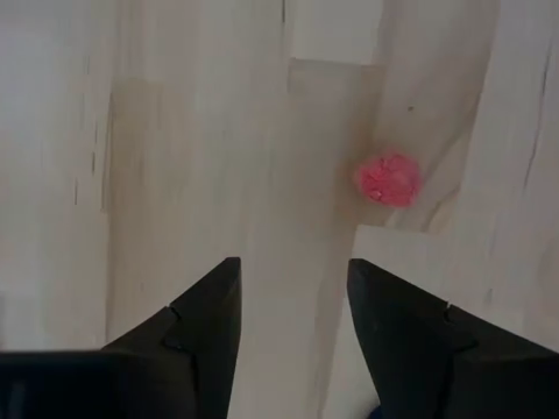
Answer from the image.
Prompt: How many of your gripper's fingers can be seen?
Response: Two

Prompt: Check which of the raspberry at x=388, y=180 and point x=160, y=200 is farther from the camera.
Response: It's point x=160, y=200.

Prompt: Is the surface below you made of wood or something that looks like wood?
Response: Yes

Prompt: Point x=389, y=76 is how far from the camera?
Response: Its depth is about 7.3 inches.

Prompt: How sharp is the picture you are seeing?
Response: It is a little soft, with fine details looking slightly blurred.

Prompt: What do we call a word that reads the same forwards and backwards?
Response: It is called a palindrome.

